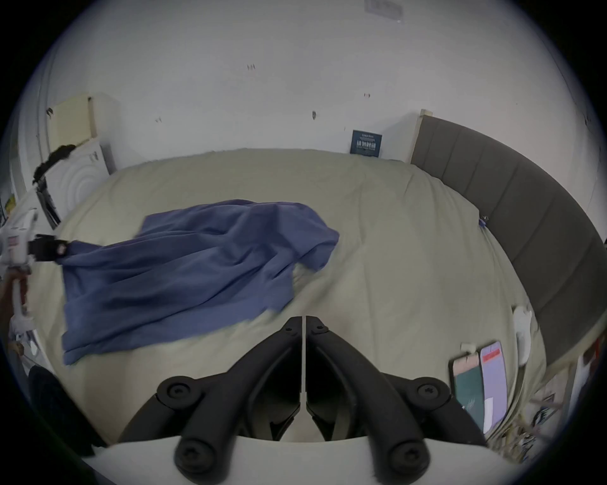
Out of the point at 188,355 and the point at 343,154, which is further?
the point at 343,154

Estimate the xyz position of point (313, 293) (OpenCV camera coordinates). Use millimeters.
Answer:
(14, 74, 254)

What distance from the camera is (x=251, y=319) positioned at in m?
0.218

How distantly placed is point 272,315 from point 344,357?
6.94 inches

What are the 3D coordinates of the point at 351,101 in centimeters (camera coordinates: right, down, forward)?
(25.4, -74.7, 73.5)

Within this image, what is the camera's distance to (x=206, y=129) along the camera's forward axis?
0.807 metres

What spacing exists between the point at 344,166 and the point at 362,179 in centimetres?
13.2

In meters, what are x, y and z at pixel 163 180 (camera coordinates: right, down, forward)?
(-0.556, -0.247, 0.541)

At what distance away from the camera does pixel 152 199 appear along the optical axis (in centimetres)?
42.9

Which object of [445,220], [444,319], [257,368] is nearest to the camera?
[257,368]

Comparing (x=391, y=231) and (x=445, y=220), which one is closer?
(x=391, y=231)

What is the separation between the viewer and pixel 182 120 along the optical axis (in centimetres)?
74.6

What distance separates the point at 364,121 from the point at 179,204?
967 millimetres

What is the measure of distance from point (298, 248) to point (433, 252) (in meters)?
0.291

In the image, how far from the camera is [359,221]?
0.379m

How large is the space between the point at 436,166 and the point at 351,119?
1.665ft

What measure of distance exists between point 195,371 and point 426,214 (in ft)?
1.929

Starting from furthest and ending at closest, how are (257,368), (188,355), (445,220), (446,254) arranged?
(445,220)
(446,254)
(188,355)
(257,368)

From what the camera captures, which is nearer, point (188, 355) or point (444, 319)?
point (188, 355)

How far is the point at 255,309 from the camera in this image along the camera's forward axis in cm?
22.2

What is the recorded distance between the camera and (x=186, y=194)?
447 mm

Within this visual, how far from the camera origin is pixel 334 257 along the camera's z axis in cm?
30.3

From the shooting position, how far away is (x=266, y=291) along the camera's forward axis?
230mm
